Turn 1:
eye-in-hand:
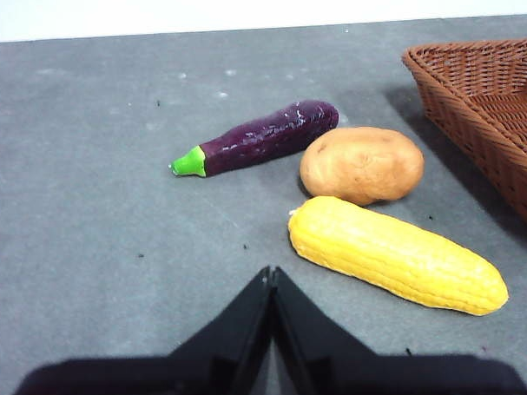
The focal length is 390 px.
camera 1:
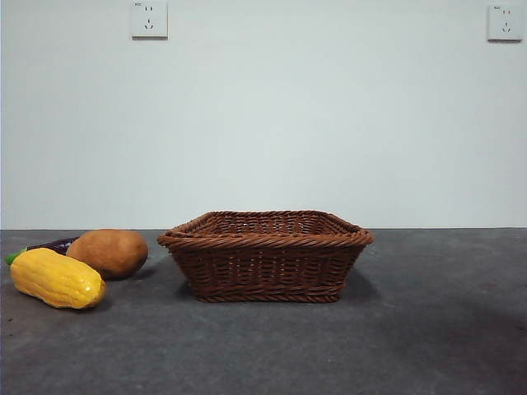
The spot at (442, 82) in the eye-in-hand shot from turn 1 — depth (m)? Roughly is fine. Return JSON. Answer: {"result_m": 0.36}
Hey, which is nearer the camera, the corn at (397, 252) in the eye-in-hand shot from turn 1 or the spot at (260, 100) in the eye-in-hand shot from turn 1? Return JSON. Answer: {"result": "corn at (397, 252) in the eye-in-hand shot from turn 1"}
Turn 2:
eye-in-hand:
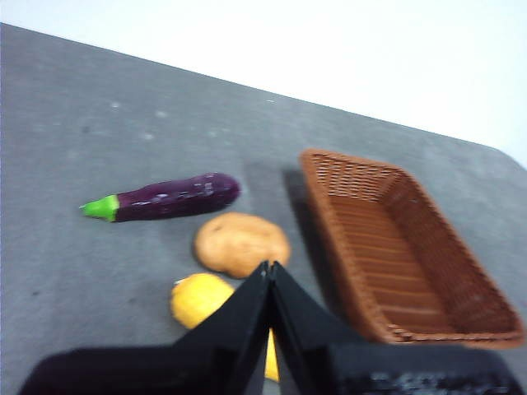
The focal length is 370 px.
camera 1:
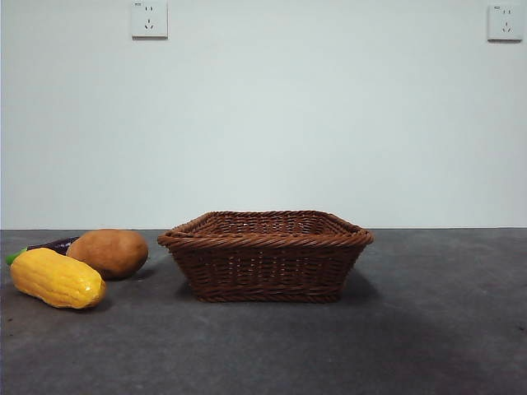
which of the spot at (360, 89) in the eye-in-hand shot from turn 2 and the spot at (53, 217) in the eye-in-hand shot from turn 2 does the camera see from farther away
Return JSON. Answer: {"result": "spot at (360, 89) in the eye-in-hand shot from turn 2"}
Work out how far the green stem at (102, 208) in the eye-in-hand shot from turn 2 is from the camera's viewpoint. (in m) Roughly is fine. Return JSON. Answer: {"result_m": 0.36}
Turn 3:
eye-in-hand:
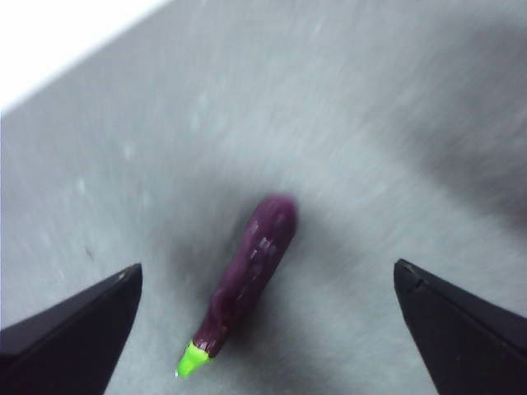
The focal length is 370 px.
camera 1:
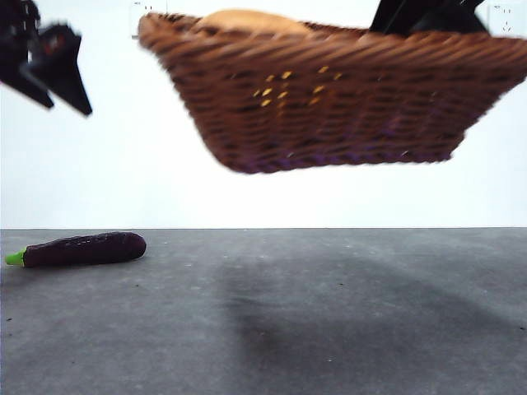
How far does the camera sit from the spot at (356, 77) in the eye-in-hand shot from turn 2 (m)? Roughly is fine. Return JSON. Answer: {"result_m": 0.84}
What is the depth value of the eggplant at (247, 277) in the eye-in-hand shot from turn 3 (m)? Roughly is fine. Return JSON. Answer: {"result_m": 0.31}
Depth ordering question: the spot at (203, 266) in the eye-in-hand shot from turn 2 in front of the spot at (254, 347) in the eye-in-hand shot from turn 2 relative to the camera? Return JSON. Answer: {"result": false}
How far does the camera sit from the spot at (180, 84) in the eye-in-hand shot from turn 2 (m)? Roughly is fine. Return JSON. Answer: {"result_m": 0.67}
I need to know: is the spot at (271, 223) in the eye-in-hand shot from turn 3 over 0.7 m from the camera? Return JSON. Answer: {"result": false}
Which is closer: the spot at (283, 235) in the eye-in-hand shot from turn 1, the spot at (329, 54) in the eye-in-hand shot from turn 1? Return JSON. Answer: {"result": "spot at (283, 235) in the eye-in-hand shot from turn 1"}
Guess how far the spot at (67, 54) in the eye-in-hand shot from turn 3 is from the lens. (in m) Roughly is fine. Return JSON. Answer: {"result_m": 0.51}
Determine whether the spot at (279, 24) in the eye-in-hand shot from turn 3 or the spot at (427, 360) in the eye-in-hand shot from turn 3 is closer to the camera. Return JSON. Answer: {"result": "spot at (427, 360) in the eye-in-hand shot from turn 3"}
